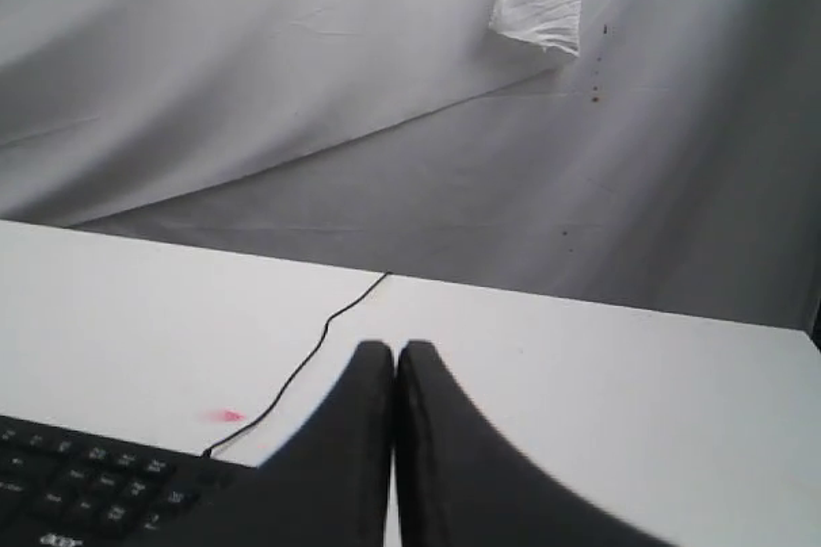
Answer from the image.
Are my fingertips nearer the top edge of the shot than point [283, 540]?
Yes.
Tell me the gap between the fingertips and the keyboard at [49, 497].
Distance is 30.7 centimetres.
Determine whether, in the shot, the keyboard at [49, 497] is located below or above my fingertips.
The keyboard at [49, 497] appears below the fingertips in the shot.
